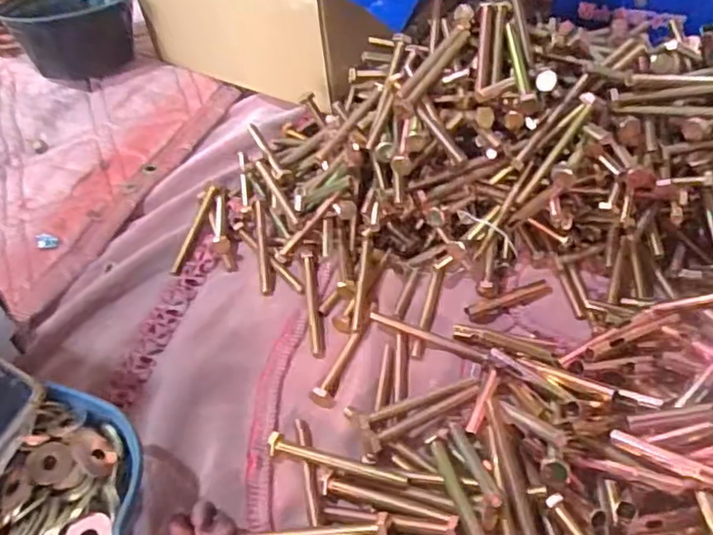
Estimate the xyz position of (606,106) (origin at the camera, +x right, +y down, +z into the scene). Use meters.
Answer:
(0.199, -0.128, 0.494)

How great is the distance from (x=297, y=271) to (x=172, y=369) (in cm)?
13.8

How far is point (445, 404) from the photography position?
0.479 meters

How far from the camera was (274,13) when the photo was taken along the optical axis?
2.088 feet

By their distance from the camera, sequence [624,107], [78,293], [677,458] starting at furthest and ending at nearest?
[78,293] → [624,107] → [677,458]

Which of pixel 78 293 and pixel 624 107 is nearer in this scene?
pixel 624 107

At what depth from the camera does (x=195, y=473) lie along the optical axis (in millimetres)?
438

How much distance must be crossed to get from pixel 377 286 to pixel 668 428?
0.256m

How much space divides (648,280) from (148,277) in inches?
17.66

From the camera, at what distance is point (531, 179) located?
0.533 m

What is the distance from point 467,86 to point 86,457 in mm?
394

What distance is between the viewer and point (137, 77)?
0.770m

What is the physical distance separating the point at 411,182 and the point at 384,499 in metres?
0.257

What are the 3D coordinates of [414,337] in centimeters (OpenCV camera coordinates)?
(4.8, 5.8, 51.6)

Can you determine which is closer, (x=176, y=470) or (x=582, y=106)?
(x=176, y=470)

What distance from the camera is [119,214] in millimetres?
630

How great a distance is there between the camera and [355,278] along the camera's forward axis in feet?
1.799

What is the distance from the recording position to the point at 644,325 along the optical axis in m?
0.475

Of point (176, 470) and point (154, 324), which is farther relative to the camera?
point (154, 324)

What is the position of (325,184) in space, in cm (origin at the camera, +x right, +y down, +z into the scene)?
(-2.9, -7.6, 56.8)

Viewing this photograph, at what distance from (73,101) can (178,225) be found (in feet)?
0.894

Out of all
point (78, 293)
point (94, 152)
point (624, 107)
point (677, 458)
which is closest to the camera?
point (677, 458)

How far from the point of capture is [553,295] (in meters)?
0.550
